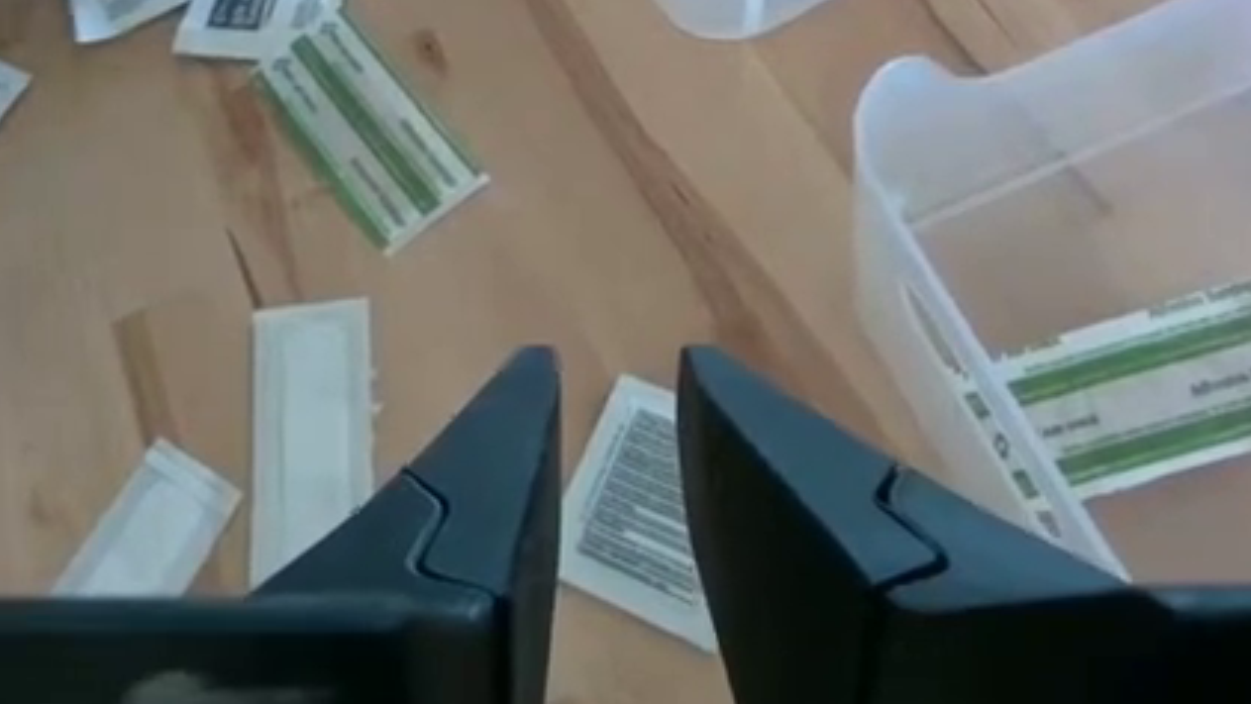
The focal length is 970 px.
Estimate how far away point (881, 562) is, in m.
0.062
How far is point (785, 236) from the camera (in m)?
0.278
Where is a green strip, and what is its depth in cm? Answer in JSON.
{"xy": [1056, 384], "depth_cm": 24.3}
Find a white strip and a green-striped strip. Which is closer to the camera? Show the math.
White strip: at (307, 340), depth ~ 28.7 cm
Green-striped strip: at (334, 81), depth ~ 32.5 cm
Comparison: 28.7 < 32.5
Closer: white strip
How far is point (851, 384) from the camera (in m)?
0.257
